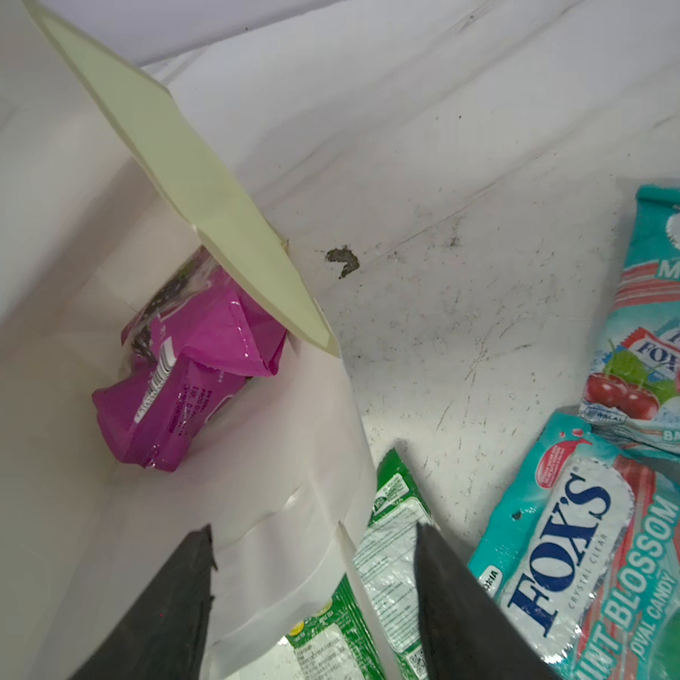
Which way is the green packet at <331, 641> from the gripper, left or right?
right
If the gripper were to line up with the teal packet at <637, 582>, would it shift left or right?
right
How big is the sideways gap from the hand to the purple grape packet at <202, 341>, and which way? I need it in inches.
left: 2.3 inches
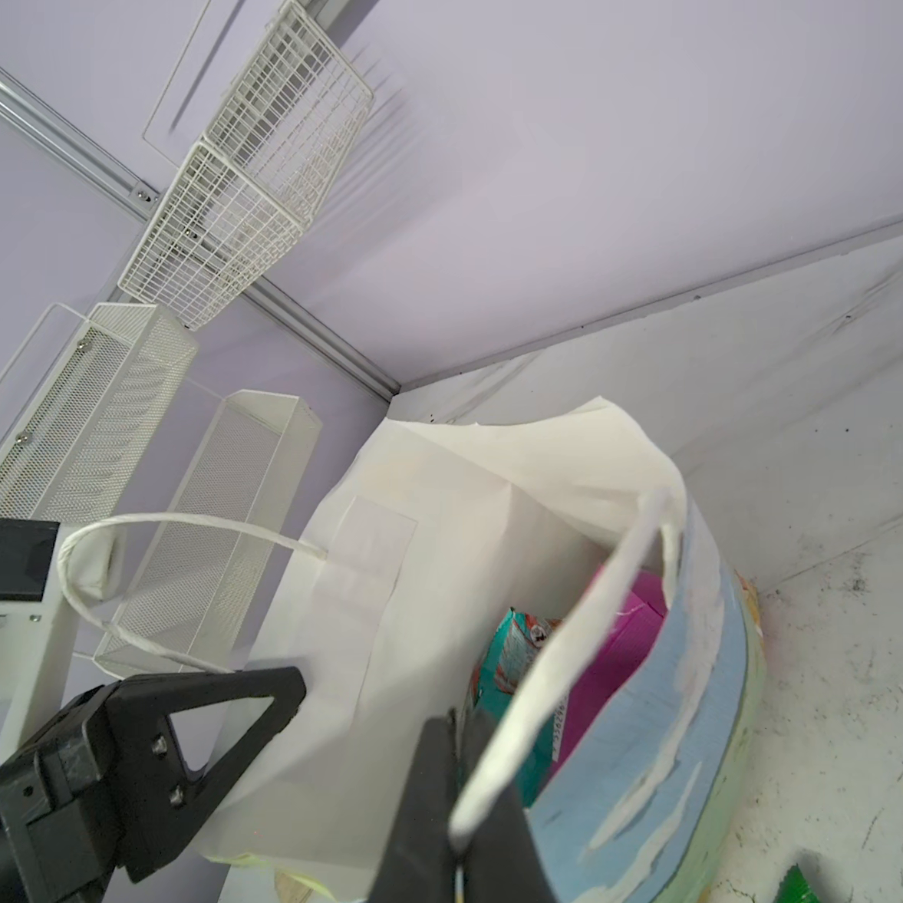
How big is the sideways gap from the hand to the bag at <470, 522>, and which way? I need it in inches.
right: 0.3 inches
